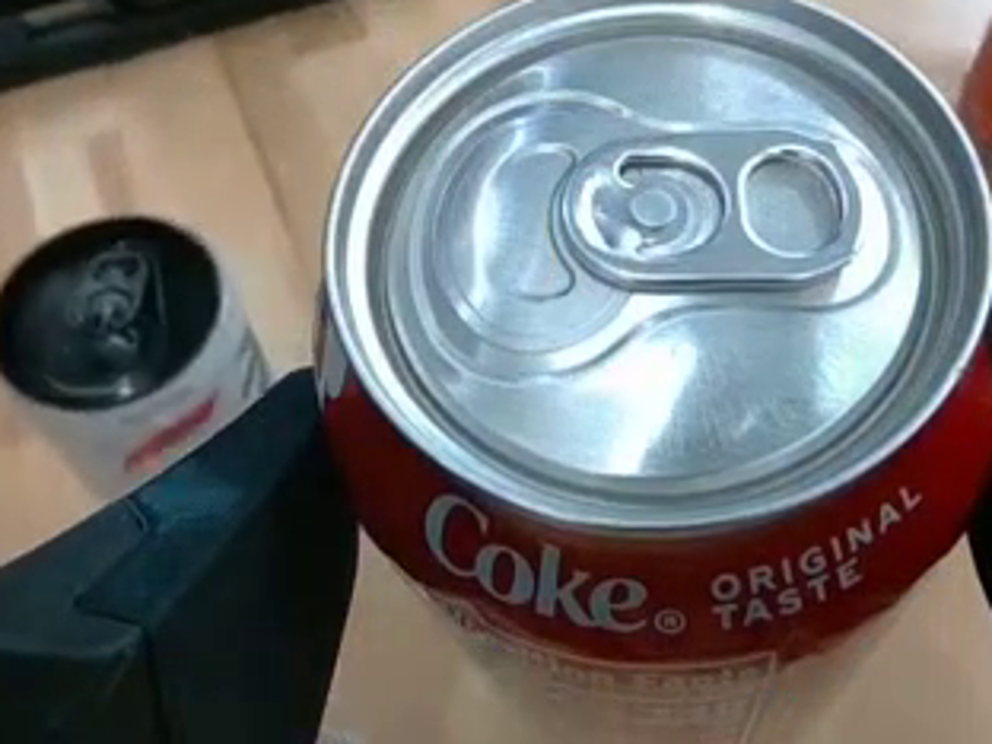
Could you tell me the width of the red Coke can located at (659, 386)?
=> 6.2cm
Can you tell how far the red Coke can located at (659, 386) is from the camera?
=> 8.0cm
